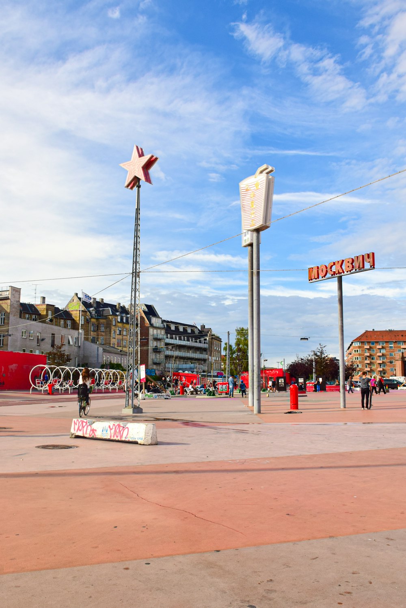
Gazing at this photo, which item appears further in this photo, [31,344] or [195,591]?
[31,344]

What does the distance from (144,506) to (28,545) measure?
1821 millimetres

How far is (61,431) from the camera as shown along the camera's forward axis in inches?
600

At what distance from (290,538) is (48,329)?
73.0m

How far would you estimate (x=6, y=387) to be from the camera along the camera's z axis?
48.8 metres

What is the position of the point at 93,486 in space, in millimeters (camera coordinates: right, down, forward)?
(-1587, 2643, 7602)

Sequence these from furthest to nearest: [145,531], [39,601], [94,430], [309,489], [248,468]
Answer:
[94,430]
[248,468]
[309,489]
[145,531]
[39,601]

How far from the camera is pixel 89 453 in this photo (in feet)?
36.0

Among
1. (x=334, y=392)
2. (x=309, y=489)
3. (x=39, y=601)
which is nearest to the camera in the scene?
(x=39, y=601)

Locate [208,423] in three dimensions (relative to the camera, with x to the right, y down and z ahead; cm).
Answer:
(18, 427, 1867)

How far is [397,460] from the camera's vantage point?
10.3 metres

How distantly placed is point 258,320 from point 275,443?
12.5 meters

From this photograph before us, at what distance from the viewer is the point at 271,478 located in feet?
27.5

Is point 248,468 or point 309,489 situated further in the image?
point 248,468

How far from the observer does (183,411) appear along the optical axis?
2500 cm

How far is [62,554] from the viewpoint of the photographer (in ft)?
15.4

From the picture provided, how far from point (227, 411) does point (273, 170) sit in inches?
489

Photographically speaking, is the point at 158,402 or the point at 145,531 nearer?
the point at 145,531

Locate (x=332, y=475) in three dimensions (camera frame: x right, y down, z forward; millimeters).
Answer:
(2152, 2842, 8695)

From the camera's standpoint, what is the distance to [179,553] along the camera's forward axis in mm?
4766

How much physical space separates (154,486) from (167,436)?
261 inches

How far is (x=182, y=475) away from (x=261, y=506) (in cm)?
236

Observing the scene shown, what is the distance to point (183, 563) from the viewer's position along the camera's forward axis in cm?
448
